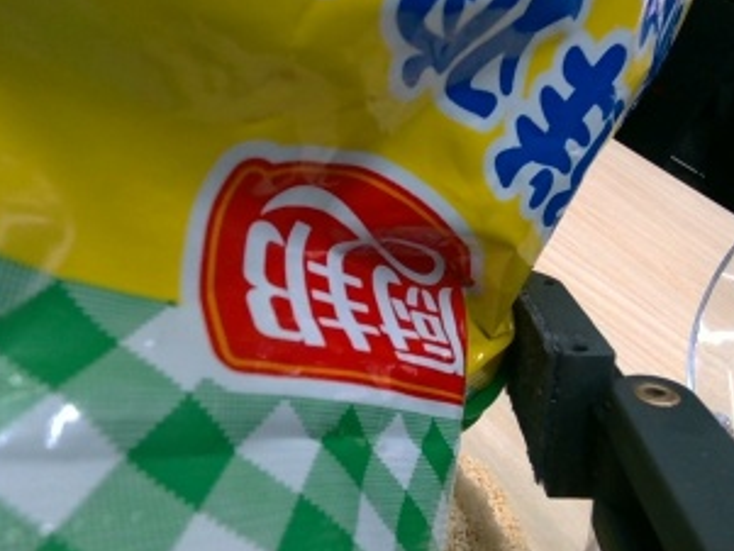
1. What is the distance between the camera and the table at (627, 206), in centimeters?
43
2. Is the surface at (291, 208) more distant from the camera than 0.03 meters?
yes
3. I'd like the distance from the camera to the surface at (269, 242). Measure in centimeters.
6
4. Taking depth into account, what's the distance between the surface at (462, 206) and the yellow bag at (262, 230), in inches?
1
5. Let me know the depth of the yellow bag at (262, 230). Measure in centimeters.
6
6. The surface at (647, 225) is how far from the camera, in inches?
16
